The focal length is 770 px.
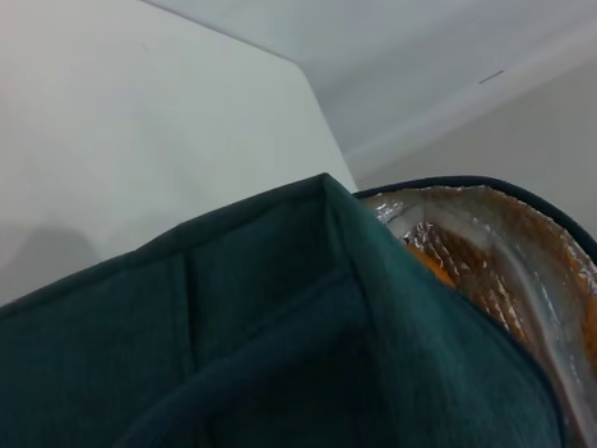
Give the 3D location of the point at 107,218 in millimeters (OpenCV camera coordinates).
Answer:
(-99, -3, 401)

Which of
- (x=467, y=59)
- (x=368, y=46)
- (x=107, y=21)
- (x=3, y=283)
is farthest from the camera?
(x=467, y=59)

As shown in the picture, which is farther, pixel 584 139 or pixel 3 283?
pixel 584 139

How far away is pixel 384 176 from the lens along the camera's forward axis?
1.468 metres

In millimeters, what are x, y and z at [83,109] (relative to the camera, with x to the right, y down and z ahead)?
(-119, -64, 426)

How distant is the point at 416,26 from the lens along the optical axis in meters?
0.848

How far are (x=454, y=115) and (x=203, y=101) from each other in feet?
2.760

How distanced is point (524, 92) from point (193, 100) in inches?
37.61

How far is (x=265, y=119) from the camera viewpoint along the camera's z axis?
2.196ft

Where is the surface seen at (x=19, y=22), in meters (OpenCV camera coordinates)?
(-0.149, -0.108, 0.409)

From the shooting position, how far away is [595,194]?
4.443 ft

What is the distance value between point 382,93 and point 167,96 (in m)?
0.569

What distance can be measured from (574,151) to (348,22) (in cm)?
73.5

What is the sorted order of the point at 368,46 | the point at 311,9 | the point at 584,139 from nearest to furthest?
the point at 311,9 → the point at 368,46 → the point at 584,139

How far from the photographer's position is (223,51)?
2.131ft

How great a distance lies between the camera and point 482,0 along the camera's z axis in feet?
2.794

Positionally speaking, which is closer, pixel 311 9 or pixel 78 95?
pixel 78 95

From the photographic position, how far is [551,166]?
137.3cm

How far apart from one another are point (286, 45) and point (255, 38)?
2.08 inches

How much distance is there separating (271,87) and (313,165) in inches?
3.24

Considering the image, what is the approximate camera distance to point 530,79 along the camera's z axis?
1305mm

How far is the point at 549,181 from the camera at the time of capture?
1376mm

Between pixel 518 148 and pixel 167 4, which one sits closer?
pixel 167 4
